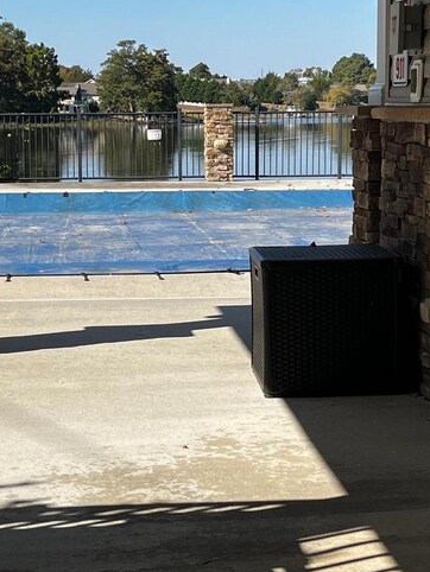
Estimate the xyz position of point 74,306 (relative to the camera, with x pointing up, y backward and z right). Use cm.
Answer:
(-15, -792, -103)

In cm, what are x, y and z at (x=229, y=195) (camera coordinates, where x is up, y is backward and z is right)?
(137, -1628, 22)

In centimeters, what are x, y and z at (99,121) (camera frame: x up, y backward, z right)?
(304, -1986, -214)

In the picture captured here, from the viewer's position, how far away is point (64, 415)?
5.15 metres

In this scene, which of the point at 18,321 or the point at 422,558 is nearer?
the point at 422,558

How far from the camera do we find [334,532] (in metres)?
3.74

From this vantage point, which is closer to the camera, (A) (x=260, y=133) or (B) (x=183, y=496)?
(B) (x=183, y=496)

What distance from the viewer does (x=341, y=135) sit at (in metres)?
18.0

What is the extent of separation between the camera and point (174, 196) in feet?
53.0

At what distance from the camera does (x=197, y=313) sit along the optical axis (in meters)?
7.63

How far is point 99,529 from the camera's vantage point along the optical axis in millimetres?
3786

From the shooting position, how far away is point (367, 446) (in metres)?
4.71

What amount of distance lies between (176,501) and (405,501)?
842 millimetres

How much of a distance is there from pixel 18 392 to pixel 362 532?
2395mm

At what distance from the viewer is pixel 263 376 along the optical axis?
554 centimetres

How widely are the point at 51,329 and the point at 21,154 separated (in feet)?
43.5

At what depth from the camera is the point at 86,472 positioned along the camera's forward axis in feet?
14.3

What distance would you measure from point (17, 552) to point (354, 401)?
2.33 metres

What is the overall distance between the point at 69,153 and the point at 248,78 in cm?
2002

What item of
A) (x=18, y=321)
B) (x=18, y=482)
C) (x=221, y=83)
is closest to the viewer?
(x=18, y=482)

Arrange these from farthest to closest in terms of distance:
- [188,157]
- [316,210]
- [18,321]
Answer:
[188,157] → [316,210] → [18,321]

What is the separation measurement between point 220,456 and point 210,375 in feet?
4.51

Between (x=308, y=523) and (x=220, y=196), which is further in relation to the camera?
(x=220, y=196)
